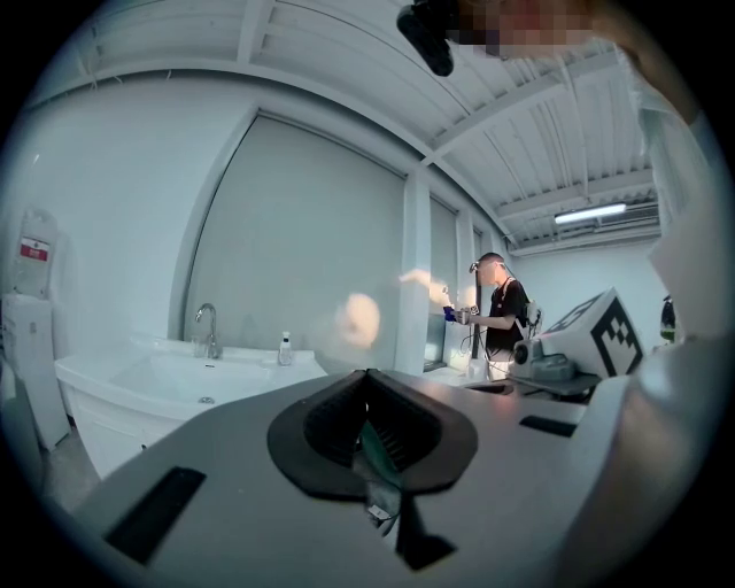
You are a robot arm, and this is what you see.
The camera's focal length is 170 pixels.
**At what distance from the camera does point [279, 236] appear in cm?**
approx. 99.9 centimeters

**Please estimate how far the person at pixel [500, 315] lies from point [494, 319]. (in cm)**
approx. 11.0 centimeters

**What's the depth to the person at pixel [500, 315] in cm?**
approx. 106.8 centimeters

